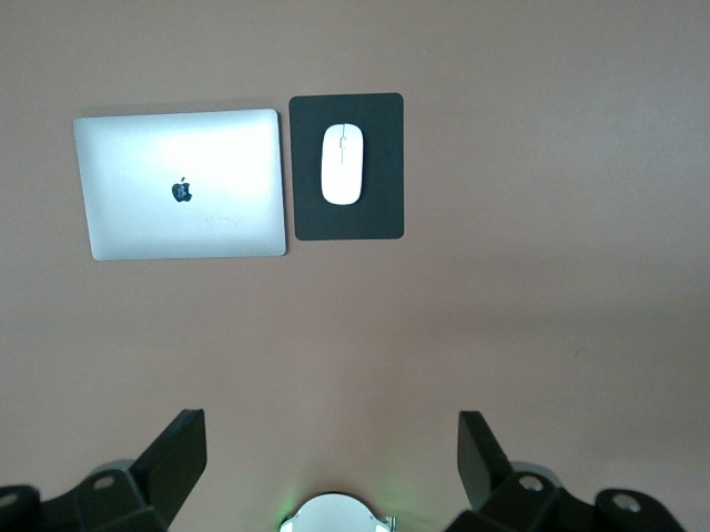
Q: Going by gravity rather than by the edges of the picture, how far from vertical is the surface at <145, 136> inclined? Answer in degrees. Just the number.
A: 88
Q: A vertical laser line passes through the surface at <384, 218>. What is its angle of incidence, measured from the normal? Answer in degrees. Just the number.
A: 1
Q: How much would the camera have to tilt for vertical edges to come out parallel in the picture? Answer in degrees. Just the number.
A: 80
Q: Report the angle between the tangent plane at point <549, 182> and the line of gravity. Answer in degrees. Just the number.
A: 90
